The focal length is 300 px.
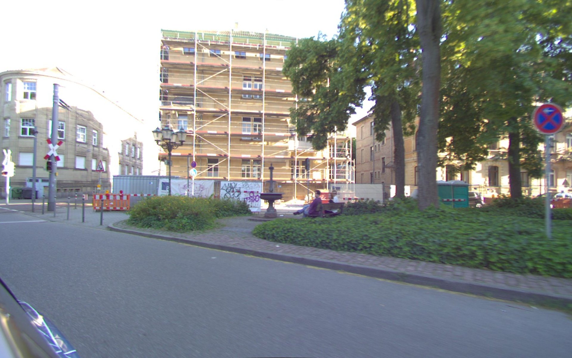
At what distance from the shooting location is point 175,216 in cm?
1042

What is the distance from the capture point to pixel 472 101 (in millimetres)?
13862

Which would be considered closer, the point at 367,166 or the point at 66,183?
the point at 66,183

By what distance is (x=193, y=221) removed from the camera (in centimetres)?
981

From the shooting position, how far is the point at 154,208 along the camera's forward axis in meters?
11.1

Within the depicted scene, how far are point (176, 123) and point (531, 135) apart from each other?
25240mm

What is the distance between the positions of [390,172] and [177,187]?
3163cm

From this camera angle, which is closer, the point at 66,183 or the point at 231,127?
the point at 231,127

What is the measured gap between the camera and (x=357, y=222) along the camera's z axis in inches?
311

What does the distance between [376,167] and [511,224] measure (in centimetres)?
3992

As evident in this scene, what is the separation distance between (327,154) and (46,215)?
22461 mm

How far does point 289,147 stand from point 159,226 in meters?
20.5

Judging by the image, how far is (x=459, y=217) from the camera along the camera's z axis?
7.40m

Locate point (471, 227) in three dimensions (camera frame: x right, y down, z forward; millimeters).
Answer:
(4159, 1049, 6522)

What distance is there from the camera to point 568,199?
20862mm

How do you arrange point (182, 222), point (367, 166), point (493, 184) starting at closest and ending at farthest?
point (182, 222), point (493, 184), point (367, 166)

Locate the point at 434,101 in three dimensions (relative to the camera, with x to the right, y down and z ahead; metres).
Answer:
(4.16, -2.02, 8.10)

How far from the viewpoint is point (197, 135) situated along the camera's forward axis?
27.4 metres

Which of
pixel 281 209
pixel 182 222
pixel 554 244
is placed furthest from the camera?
pixel 281 209

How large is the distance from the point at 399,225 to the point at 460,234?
122cm

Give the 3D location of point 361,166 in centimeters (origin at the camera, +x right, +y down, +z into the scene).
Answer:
(1368, -196, 5090)

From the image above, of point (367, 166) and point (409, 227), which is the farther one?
point (367, 166)

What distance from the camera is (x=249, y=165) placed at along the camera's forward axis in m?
28.7
